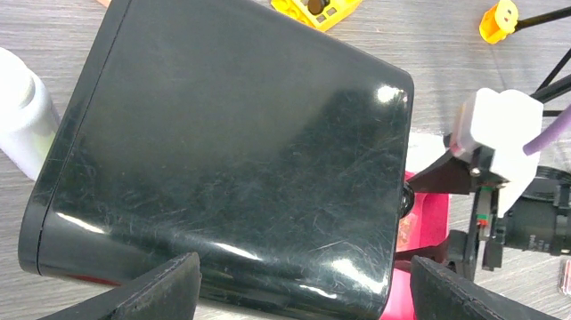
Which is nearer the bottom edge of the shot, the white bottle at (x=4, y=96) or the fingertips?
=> The fingertips are nearer the bottom of the shot than the white bottle at (x=4, y=96).
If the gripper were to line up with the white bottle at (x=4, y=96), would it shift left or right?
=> It's left for the white bottle at (x=4, y=96).
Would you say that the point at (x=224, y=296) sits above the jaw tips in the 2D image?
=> No.
